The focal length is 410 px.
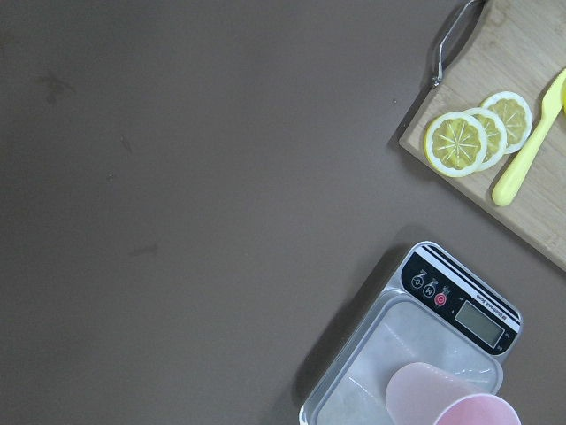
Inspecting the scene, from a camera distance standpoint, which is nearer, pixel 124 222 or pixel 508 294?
pixel 124 222

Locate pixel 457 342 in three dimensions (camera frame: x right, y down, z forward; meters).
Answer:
(0.157, 0.115, 0.370)

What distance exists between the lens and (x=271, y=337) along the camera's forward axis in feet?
1.22

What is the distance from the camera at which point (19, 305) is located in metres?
0.33

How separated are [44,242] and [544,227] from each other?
0.46 meters

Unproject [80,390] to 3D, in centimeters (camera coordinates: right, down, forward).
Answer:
(-16.9, 14.6, 34.1)

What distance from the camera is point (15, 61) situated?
1.042 feet

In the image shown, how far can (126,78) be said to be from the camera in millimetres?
335

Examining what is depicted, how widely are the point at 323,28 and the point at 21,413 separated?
1.350 ft

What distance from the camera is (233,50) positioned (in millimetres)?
350

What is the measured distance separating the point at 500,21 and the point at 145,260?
0.39 metres

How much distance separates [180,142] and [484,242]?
306mm

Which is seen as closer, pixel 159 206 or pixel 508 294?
pixel 159 206

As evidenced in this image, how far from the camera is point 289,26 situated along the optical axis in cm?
35.8

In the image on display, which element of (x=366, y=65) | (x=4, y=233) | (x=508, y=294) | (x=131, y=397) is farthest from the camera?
(x=508, y=294)

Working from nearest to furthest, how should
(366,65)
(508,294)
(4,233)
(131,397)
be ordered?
(4,233) < (131,397) < (366,65) < (508,294)

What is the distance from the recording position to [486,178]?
15.23 inches

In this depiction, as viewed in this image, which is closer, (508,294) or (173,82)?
(173,82)

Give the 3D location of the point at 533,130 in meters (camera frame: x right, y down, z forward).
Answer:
(0.239, -0.080, 0.392)

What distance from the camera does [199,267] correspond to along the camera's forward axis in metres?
0.35

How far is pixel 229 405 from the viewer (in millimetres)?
368

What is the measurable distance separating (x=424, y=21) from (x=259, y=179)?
0.21m

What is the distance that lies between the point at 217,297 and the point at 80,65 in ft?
0.72
